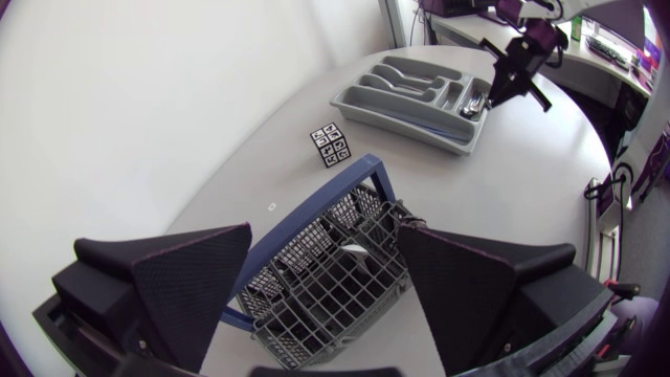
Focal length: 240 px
What's the black-and-white marker cube seen at 329,139's width (inches)? No need to be exact. Just the number.
2
Which lies at the greater depth: the black-and-white marker cube seen at 329,139 or the grey drawer tray seen at 403,89?
grey drawer tray
How long would the black-and-white marker cube seen at 329,139 be if I held it up to a ruler (inches)? No need to be exact. Just the number.
3
